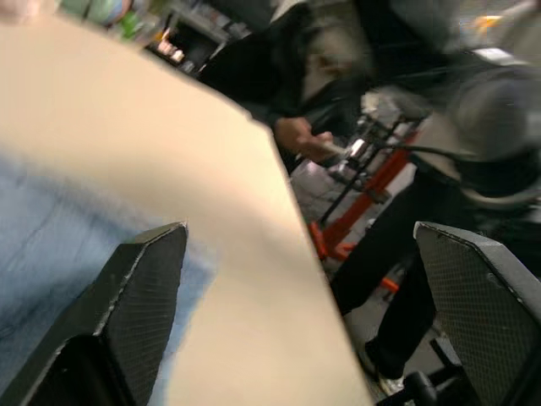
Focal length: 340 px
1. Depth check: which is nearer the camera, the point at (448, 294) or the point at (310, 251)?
the point at (448, 294)
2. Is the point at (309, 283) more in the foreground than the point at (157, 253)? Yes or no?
no
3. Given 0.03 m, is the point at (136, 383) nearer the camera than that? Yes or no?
no
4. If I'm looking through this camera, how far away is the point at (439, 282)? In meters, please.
approximately 0.089 m
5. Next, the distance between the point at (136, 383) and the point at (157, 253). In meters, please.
approximately 0.028 m
